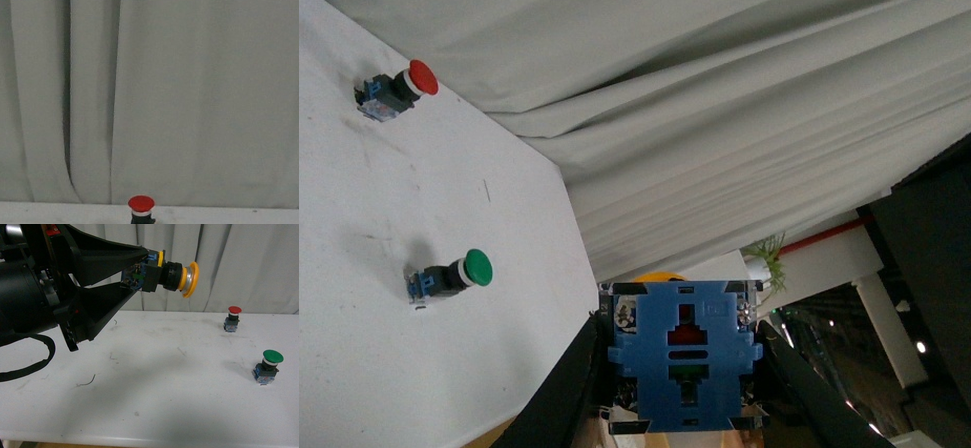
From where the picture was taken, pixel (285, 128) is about 623 mm away.
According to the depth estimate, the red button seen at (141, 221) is 552 mm from the camera.
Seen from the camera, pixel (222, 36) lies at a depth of 574 mm.
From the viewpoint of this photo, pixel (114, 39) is 577 mm away.
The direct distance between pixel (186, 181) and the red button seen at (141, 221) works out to 138 mm.
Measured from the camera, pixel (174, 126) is 619 mm away.
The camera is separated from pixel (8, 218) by 638 mm.
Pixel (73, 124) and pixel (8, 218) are 203 mm apart.
